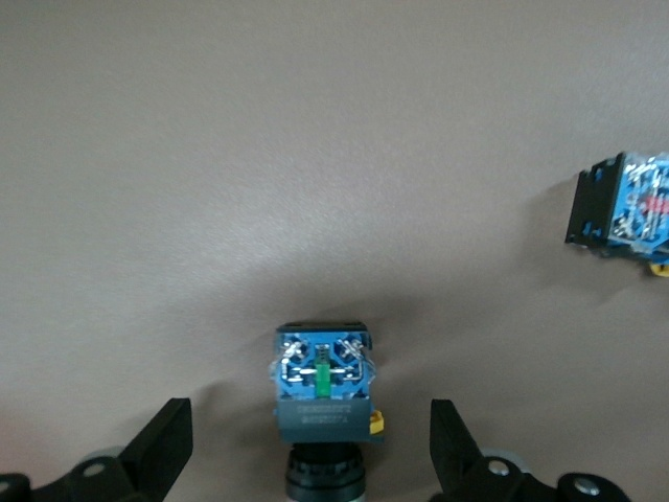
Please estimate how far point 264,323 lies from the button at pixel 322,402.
Roughly 4.2 cm.
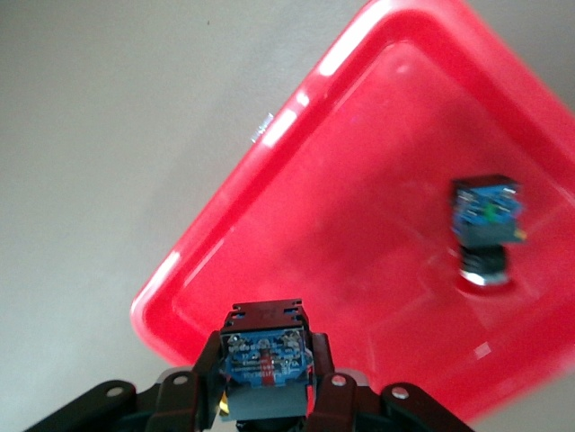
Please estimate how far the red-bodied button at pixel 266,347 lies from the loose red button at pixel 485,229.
Roughly 16.0 cm.
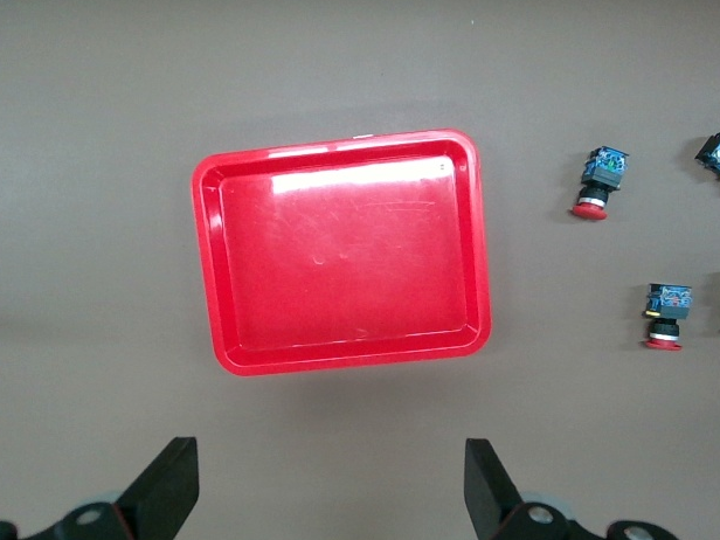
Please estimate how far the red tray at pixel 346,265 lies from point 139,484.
Roughly 44.2 cm.
